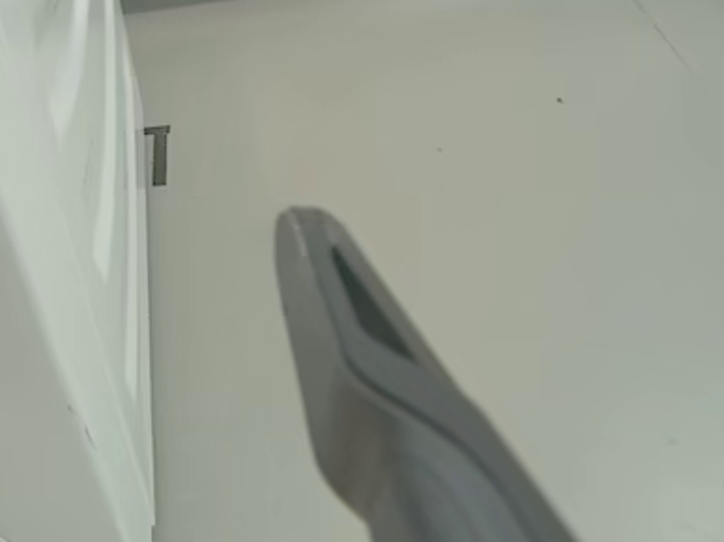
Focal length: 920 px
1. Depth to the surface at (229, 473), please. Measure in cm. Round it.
Around 54 cm.
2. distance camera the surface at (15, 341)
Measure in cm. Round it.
It's about 31 cm away.
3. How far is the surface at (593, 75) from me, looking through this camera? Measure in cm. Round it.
I'd say 80 cm.
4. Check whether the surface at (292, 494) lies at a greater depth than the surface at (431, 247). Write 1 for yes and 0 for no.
0
